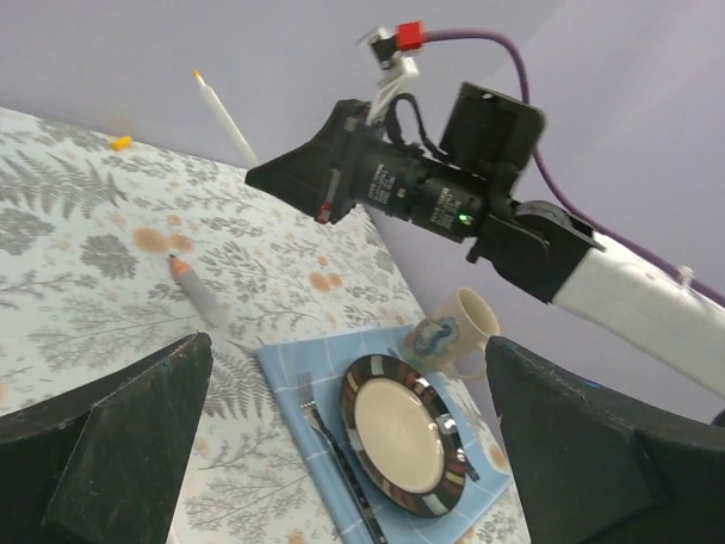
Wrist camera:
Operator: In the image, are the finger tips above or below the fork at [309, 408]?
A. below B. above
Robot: B. above
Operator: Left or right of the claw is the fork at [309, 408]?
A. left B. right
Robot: A. left
